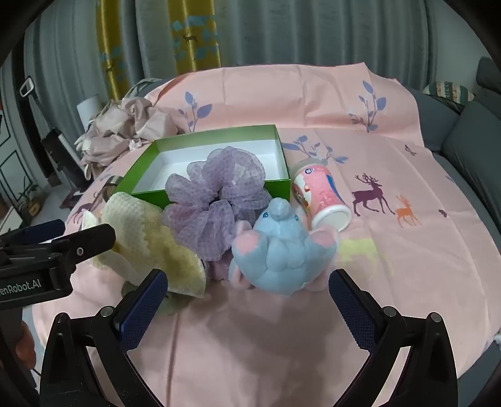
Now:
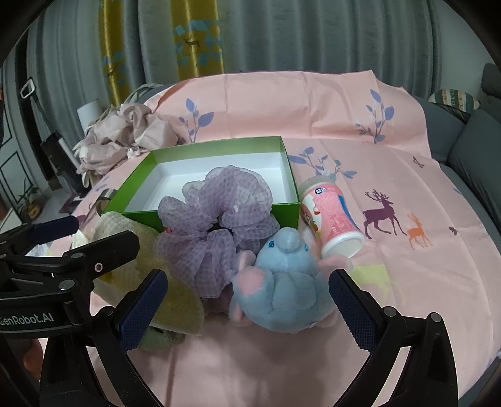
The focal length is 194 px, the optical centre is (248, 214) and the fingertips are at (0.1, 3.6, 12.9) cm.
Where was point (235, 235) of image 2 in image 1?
[234, 206]
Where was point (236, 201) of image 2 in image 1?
[234, 176]
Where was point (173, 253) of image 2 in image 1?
[179, 221]
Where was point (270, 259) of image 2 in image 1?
[265, 227]
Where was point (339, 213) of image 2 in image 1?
[327, 190]
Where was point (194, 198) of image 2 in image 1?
[197, 175]
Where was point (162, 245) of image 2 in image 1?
[169, 215]
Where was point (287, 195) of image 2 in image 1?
[280, 174]
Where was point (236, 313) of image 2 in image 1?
[235, 275]
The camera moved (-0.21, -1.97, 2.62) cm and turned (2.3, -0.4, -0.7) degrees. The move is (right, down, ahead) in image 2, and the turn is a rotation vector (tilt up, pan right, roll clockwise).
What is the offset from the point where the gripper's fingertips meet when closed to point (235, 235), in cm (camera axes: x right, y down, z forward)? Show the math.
In image 1: (234, 206)
Lens distortion: small
Corrected for the turn = (234, 206) rotated by (-2.3, 0.4, 0.7) degrees = (235, 214)
Parallax in y = 214 − 235 = -21 px
Pixels from centre = 214 − 214 = 0 px
Depth = (focal length × move down − pixels from centre × move ahead) ÷ parallax = (194 × (-1.97) − 0 × 2.62) ÷ (-21) = (-382.18 − 0) ÷ (-21) = -382.18 ÷ (-21) = 18.2 cm
Right of the camera = (x − centre x) × depth ÷ focal length = (235 − 248) × 18.2 ÷ 194 = -1.2 cm
Down from the camera = (y − centre y) × depth ÷ focal length = (235 − 214) × 18.2 ÷ 194 = 2.0 cm
Offset = (right, down, depth) − fingertips = (-1.2, 2.0, 18.2) − (0.1, 3.6, 12.9) = (-1.3, -1.6, 5.3) cm
If I closed now, would that point be between the fingertips? no
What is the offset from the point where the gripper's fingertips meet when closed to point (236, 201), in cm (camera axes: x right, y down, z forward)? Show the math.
In image 1: (234, 176)
Lens distortion: small
Corrected for the turn = (234, 176) rotated by (-2.3, 0.4, 0.7) degrees = (236, 184)
Parallax in y = 184 − 201 = -17 px
Pixels from centre = 184 − 214 = -30 px
Depth = (focal length × move down − pixels from centre × move ahead) ÷ parallax = (194 × (-1.97) − (-30) × 2.62) ÷ (-17) = (-382.18 − (-78.6)) ÷ (-17) = -303.58 ÷ (-17) = 17.9 cm
Right of the camera = (x − centre x) × depth ÷ focal length = (236 − 248) × 17.9 ÷ 194 = -1.1 cm
Down from the camera = (y − centre y) × depth ÷ focal length = (201 − 214) × 17.9 ÷ 194 = -1.2 cm
Offset = (right, down, depth) − fingertips = (-1.1, -1.2, 17.9) − (0.1, 3.6, 12.9) = (-1.2, -4.8, 5.0) cm
If I closed now, would that point be between the fingertips? no
